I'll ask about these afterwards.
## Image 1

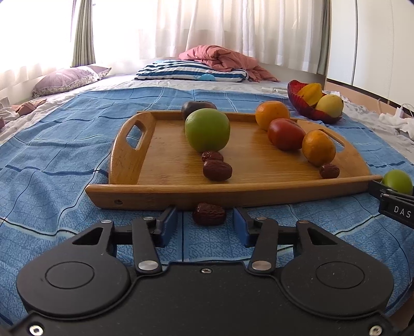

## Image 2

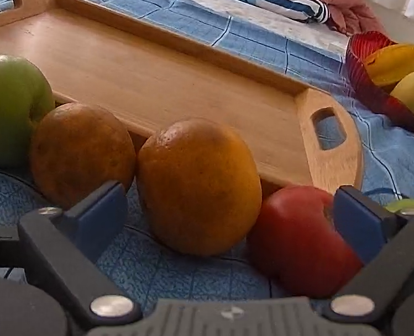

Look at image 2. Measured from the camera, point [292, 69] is 57.2 centimeters away.
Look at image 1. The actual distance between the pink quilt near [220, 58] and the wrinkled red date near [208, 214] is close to 113.8 centimeters.
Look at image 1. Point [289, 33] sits 138.6 centimeters from the camera.
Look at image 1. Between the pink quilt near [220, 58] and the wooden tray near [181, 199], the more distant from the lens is the pink quilt.
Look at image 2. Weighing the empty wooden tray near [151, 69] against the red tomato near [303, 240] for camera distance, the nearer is the red tomato.
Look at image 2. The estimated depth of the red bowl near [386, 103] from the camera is 53.9 centimeters.
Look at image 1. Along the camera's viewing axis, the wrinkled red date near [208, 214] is 15.4 centimeters out.
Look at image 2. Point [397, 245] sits 7.8 centimeters from the camera.
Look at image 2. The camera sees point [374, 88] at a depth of 54.5 centimeters.
